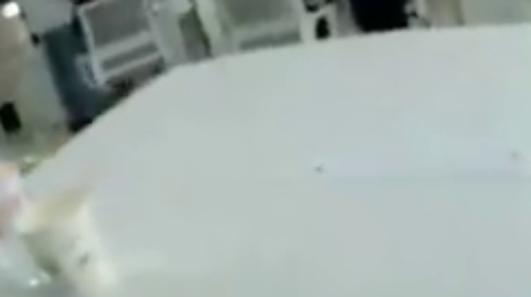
breadth of the paper cup:
0.056 m.
estimated depth of the paper cup:
0.361 m.
the paper cup end-to-end length:
0.086 m.
